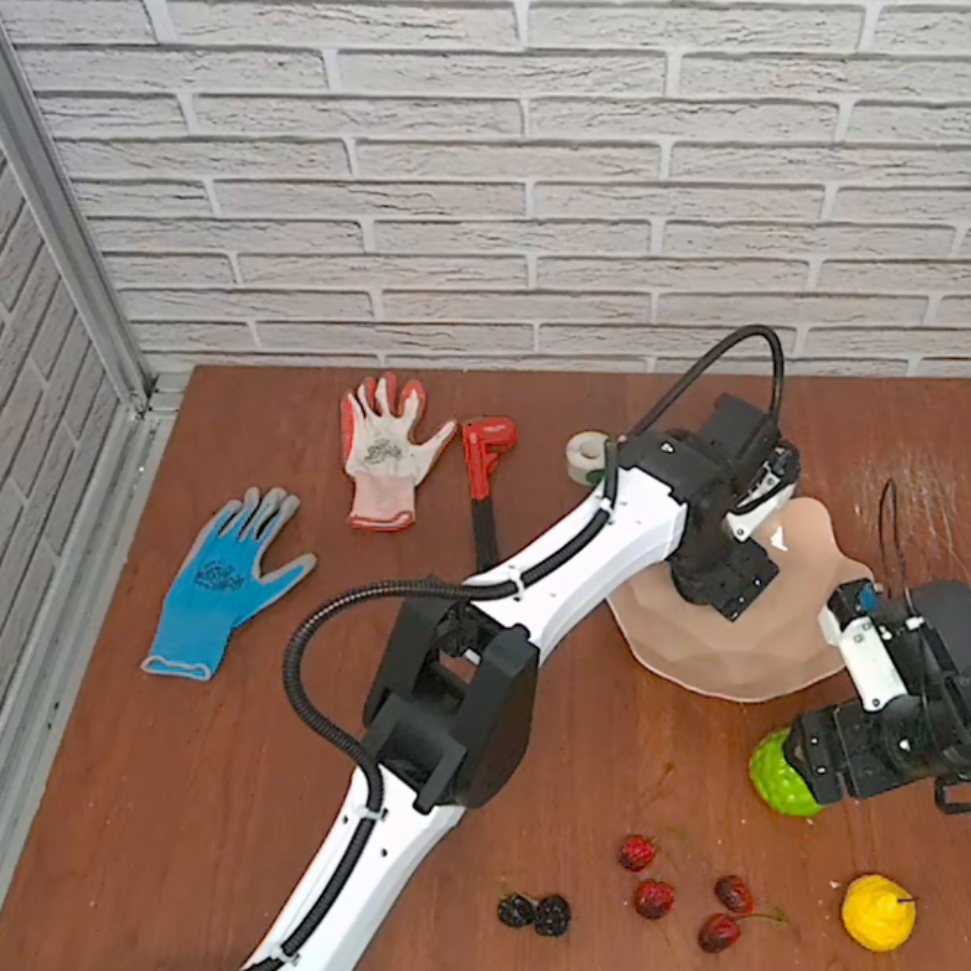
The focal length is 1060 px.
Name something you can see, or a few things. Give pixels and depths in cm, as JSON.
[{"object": "red cherry pair", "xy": [637, 852], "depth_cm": 87.1}, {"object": "yellow lemon", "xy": [879, 914], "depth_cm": 81.8}, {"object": "red white work glove", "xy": [387, 452], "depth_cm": 116.1}]
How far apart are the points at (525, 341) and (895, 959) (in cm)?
74.9
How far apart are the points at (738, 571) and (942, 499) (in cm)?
33.5
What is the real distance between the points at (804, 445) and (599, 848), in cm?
51.9
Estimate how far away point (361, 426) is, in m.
1.190
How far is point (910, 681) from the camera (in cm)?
67.9
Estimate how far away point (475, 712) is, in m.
0.637
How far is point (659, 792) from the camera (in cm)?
93.1
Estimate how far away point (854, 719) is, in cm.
75.4
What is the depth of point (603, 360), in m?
1.263
